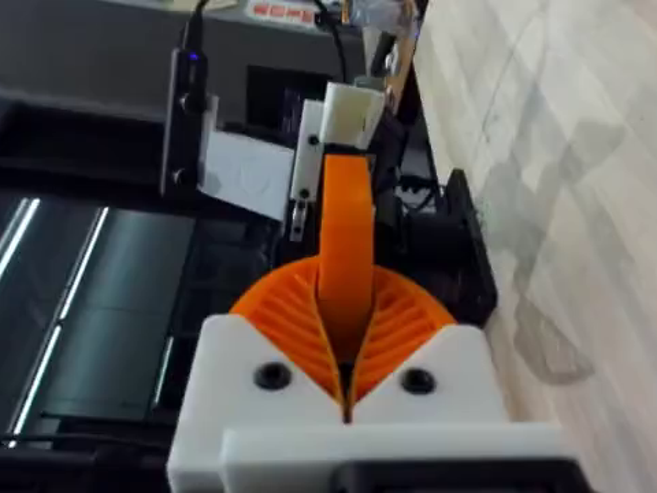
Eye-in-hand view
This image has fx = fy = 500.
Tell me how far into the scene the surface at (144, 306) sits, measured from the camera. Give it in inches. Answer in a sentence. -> The surface at (144, 306) appears at a camera distance of 136.2in.
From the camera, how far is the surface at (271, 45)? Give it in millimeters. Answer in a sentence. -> Seen from the camera, the surface at (271, 45) lies at a depth of 2975mm.
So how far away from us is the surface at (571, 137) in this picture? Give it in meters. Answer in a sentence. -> The camera sees the surface at (571, 137) at a depth of 0.356m.
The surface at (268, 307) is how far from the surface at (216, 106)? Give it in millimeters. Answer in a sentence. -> Going straight from the surface at (216, 106) to the surface at (268, 307) covers 325mm.
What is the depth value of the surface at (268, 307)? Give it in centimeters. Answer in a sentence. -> From the viewpoint of this photo, the surface at (268, 307) is 14.5cm away.
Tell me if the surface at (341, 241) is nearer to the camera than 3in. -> nope
